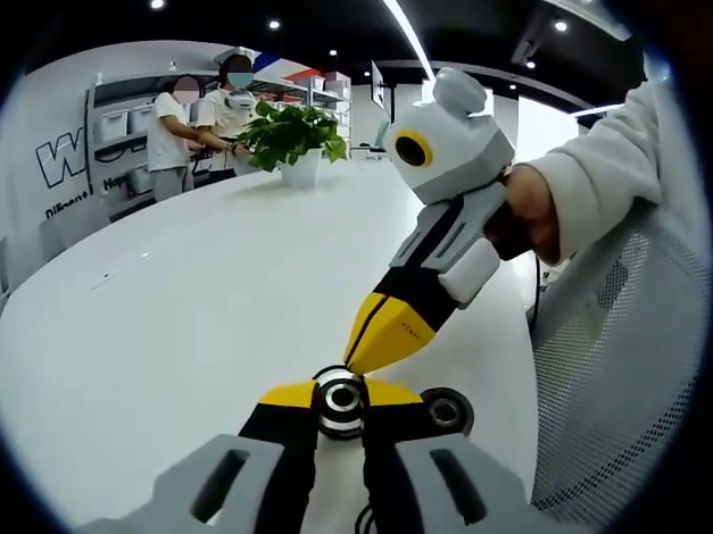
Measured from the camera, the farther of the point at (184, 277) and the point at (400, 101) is the point at (400, 101).
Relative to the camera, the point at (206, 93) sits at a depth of 180 cm.
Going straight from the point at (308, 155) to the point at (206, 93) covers 251 cm.
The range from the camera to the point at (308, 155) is 70 cm.
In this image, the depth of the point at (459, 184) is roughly 14 cm.
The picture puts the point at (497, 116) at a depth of 358 cm.
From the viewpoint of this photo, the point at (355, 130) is 456 cm away.
